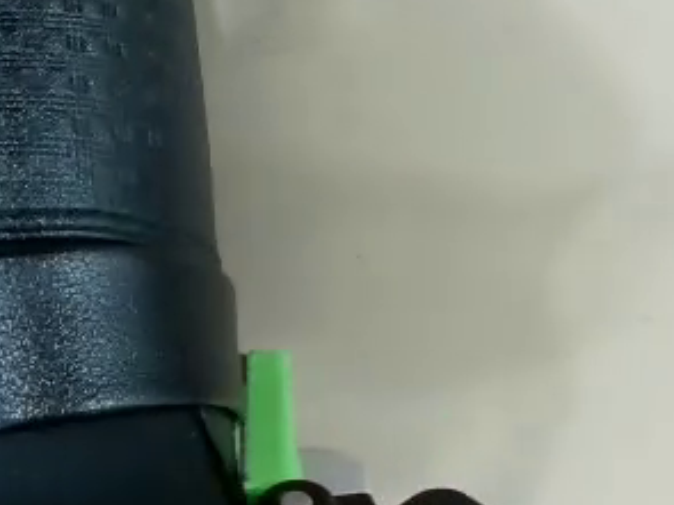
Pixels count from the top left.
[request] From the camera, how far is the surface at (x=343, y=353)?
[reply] 20.4cm
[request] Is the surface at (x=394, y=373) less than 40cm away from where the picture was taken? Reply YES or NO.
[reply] YES
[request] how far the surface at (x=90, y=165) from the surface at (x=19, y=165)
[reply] 0.9cm
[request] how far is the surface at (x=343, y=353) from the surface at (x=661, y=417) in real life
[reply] 10.1cm
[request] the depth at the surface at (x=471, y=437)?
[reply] 22.1cm
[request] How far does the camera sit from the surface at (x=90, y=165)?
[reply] 10.2cm
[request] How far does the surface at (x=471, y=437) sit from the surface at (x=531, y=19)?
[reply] 11.1cm
